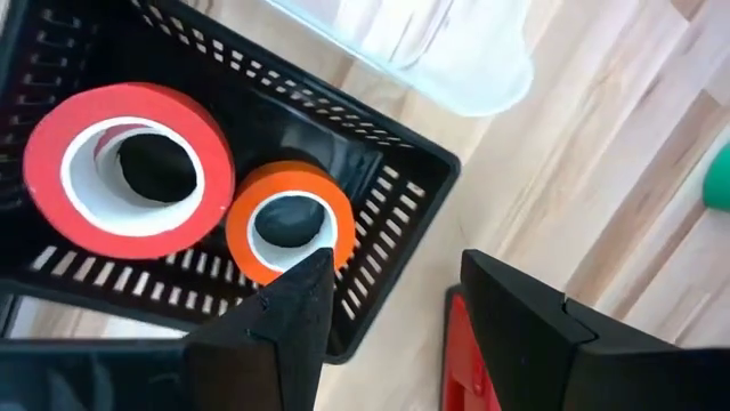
The black basket located at (392, 195) is at a depth of 184 mm.
Measured in 3D, the distance from the spot at pixel (494, 328) to the black basket located at (392, 195) is 106 mm.
The distance between the camera and the spot at pixel (274, 66) comes out to 128 mm.
The 3D distance between the spot at pixel (509, 87) and the spot at pixel (347, 201) comes to 118 mm.
The distance of the spot at pixel (161, 79) from the spot at pixel (288, 215) is about 86 mm.
